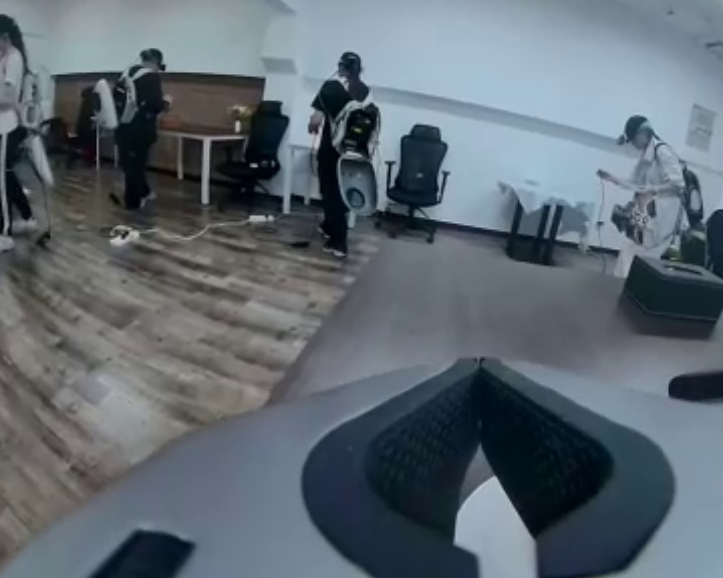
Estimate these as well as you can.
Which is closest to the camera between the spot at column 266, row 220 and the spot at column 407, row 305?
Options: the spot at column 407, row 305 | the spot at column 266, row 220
the spot at column 407, row 305
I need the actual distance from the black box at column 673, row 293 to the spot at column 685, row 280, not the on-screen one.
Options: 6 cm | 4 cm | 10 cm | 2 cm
4 cm
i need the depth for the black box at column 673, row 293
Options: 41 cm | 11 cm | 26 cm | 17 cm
41 cm
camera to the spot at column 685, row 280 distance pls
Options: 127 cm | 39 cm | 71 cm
39 cm
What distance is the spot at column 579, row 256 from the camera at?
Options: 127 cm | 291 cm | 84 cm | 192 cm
291 cm
